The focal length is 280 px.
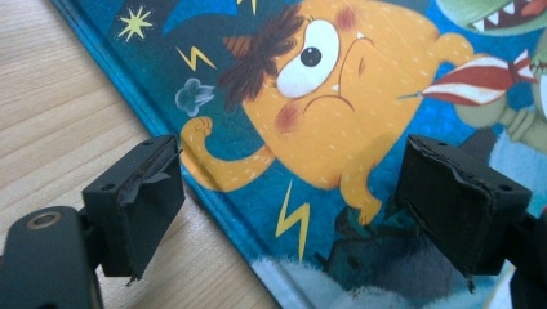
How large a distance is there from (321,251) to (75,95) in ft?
0.393

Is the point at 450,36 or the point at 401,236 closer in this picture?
the point at 401,236

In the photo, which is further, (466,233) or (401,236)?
(401,236)

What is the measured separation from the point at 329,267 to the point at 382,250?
19 mm

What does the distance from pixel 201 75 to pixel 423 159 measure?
8.3 cm

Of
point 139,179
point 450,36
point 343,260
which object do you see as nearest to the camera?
point 139,179

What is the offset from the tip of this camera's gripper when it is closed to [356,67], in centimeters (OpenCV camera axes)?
(2.4, -4.2, 0.2)

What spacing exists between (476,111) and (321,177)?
70 millimetres

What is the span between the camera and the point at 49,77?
0.396 ft

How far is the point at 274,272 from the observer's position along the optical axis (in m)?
0.099

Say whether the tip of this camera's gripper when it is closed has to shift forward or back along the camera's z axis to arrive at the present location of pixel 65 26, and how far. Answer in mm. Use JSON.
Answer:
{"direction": "forward", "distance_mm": 22}

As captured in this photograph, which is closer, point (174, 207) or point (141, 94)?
point (174, 207)

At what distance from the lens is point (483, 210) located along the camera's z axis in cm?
6.5

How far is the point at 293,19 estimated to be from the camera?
0.119 m

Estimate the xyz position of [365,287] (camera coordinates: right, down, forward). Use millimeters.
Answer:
(31, 44, 91)

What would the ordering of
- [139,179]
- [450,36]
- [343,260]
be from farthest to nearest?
[450,36]
[343,260]
[139,179]

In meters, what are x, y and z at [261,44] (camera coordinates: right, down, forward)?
(-0.004, -0.044, 0.113)

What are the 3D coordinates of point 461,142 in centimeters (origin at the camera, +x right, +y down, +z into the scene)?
(7.3, -0.4, 10.7)

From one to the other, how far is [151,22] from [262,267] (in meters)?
0.106

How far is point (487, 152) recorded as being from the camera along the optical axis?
0.107 m

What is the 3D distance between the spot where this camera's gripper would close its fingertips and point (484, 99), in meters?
0.081

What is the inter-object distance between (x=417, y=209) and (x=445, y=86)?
0.191 ft

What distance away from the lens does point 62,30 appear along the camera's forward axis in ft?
0.437

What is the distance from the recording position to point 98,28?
129 millimetres

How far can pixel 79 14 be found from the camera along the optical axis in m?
0.131

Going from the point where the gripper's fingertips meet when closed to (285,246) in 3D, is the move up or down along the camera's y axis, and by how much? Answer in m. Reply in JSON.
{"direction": "down", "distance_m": 0.025}

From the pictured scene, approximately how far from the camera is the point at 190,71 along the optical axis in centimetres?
10.8
